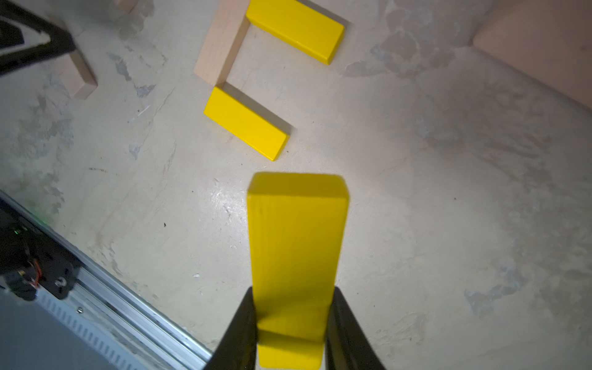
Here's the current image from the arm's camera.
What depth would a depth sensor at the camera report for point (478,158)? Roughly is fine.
I'd estimate 190 millimetres.

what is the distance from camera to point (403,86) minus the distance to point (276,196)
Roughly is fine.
Point (403,86) sits 133 millimetres further back.

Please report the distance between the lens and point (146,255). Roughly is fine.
The depth is 283 millimetres.

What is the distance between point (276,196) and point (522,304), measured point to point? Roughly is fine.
They're about 287 millimetres apart.

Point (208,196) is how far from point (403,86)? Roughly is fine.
It comes to 235 millimetres.

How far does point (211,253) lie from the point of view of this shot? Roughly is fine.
It's about 262 millimetres away.

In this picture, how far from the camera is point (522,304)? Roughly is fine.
Approximately 201 millimetres.

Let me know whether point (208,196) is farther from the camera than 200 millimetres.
yes

